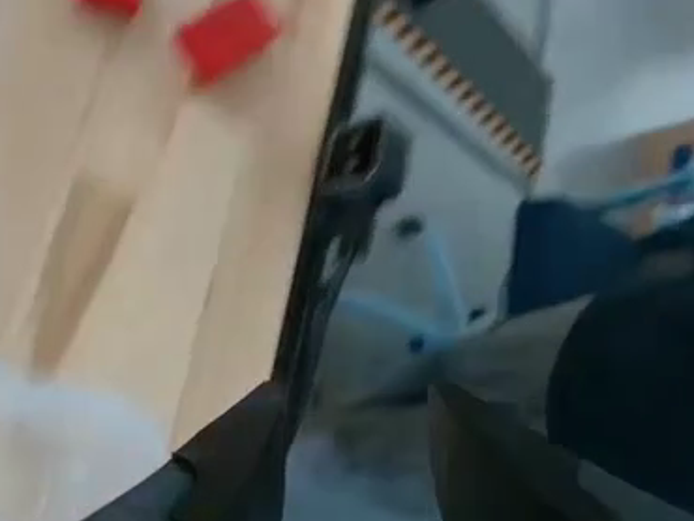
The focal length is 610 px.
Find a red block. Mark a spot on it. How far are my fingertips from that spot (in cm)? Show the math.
Where the fingertips would meet: at (368, 413), depth ≈ 11.0 cm
Red block: at (229, 32), depth ≈ 32.6 cm
Ahead = object depth - fingertip depth = 32.6 - 11.0 = 21.6 cm
Right of the fingertips ≈ -5.4 cm
Down from the fingertips ≈ -16.7 cm
Distance = √(ahead² + right² + down²) = √(21.6² + (-5.4)² + (-16.7)²) = 27.8 cm
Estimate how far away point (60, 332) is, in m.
0.27
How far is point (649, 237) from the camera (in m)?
1.24
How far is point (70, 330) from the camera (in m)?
0.27
